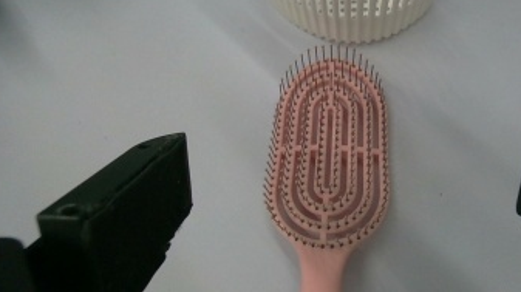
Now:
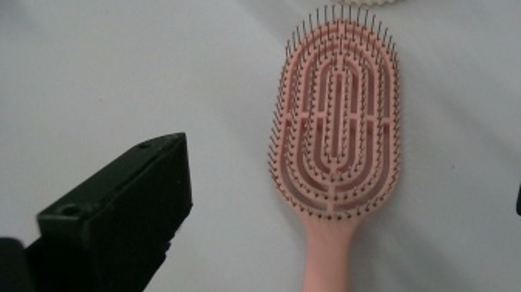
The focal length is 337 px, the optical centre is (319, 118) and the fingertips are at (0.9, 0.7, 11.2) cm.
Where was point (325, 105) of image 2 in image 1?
[317, 139]
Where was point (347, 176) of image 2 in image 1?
[339, 206]
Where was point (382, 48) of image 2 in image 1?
[370, 83]
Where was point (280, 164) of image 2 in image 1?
[275, 195]
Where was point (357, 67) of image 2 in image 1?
[347, 101]
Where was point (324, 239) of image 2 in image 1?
[317, 267]
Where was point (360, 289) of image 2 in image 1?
out of view
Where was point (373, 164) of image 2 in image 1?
[363, 193]
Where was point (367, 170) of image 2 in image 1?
[358, 199]
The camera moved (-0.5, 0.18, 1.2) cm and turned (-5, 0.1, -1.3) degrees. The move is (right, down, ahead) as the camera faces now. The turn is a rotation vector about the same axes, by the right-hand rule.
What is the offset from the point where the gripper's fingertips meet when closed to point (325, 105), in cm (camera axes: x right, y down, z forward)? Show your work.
Match in image 1: (317, 139)
Lens distortion: small
Without the rotation = (317, 139) rotated by (5, -0.1, 1.3) degrees = (316, 110)
Disparity in x = 316 - 325 = -9 px, too small to triangulate
Depth: about 19.3 cm
Right of the camera = (x - centre x) * depth / focal length = (325 - 319) * 19.3 / 337 = 0.3 cm
Down from the camera = (y - centre y) * depth / focal length = (105 - 118) * 19.3 / 337 = -0.7 cm
Offset = (right, down, depth) - fingertips = (0.3, -0.7, 19.3) - (0.9, 0.7, 11.2) = (-0.6, -1.4, 8.1) cm
Is that point where the fingertips would close? no
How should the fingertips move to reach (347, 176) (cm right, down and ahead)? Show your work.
Match in image 1: (339, 206)
Lens distortion: small, but the point shifts too little to triangulate reliably
Depth: about 17.5 cm
Right of the camera = (x - centre x) * depth / focal length = (347 - 319) * 17.5 / 337 = 1.5 cm
Down from the camera = (y - centre y) * depth / focal length = (176 - 118) * 17.5 / 337 = 3.0 cm
Offset = (right, down, depth) - fingertips = (1.5, 3.0, 17.5) - (0.9, 0.7, 11.2) = (0.6, 2.3, 6.3) cm
Is that point where the fingertips would close? no
